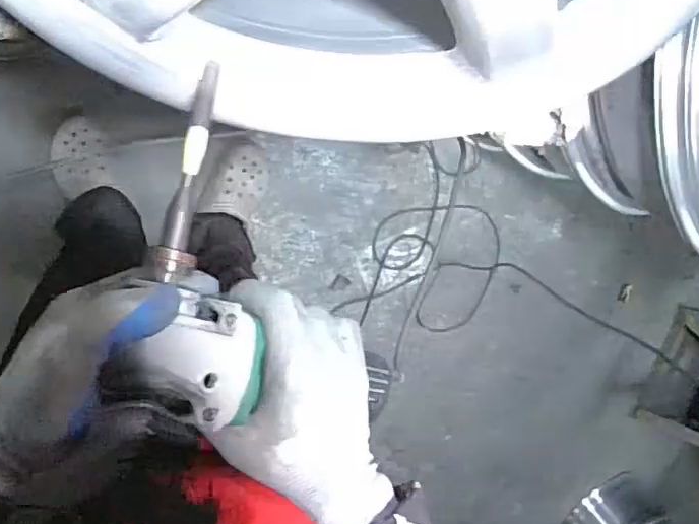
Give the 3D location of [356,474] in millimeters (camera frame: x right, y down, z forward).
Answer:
(9, 132, 377)

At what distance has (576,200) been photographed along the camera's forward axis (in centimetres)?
151.7

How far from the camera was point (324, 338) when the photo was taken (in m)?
0.395

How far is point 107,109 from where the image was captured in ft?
3.283

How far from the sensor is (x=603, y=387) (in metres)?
1.686

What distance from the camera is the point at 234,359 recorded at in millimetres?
341

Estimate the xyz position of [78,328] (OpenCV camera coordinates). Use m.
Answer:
(-0.132, 0.032, 0.284)

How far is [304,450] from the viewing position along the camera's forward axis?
14.14 inches

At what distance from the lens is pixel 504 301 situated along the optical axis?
142.5cm

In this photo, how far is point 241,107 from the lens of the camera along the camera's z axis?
0.403 metres

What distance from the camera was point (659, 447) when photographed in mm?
1818
